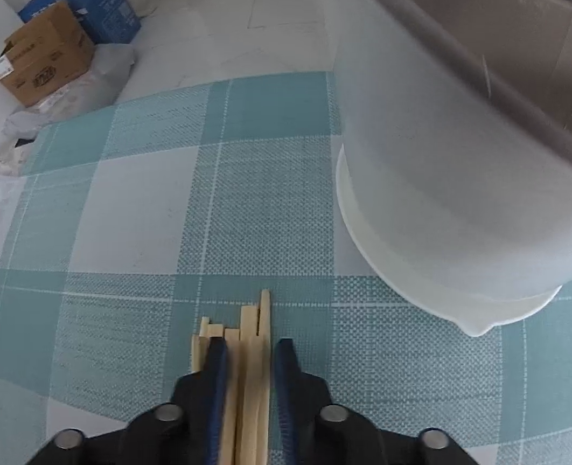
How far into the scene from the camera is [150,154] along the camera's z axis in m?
0.17

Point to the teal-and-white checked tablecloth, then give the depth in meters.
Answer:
(136, 239), 0.151 meters

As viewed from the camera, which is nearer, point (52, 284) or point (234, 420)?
point (234, 420)

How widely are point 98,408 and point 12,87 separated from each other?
1044 mm

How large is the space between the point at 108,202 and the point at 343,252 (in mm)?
126

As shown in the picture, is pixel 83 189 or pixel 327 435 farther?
pixel 83 189

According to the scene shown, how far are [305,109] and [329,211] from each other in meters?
0.06

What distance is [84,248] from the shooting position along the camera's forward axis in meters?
0.15

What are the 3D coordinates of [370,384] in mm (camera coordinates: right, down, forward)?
(32, 55, 111)

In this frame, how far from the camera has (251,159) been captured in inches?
6.29

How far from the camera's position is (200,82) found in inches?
32.21

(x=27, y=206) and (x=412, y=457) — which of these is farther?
(x=27, y=206)

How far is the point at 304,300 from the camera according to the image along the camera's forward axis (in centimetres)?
12.8

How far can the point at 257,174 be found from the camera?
0.511 feet

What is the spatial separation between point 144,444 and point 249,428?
57 millimetres

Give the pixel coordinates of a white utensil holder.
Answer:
[432, 210]

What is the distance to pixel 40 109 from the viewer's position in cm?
73.3

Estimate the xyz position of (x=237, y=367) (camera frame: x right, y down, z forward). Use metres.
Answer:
(-0.018, 0.050, 0.116)

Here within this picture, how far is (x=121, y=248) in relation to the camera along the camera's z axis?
150mm
